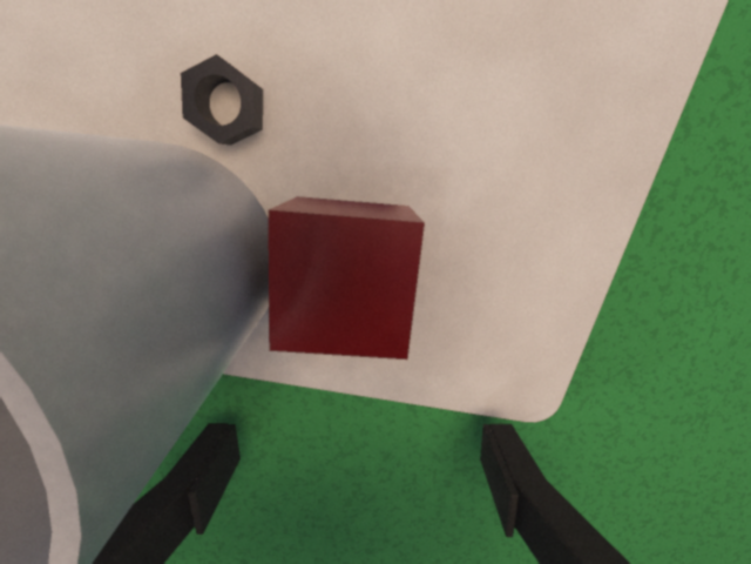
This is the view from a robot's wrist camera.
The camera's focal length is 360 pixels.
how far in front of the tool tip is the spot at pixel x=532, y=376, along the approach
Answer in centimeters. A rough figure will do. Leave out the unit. 1
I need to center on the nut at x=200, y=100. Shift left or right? left
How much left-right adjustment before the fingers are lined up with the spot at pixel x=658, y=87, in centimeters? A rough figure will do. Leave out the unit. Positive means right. 9
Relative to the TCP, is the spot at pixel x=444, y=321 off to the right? Yes
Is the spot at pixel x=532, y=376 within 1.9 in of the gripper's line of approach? No
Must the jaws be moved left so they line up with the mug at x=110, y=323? Yes
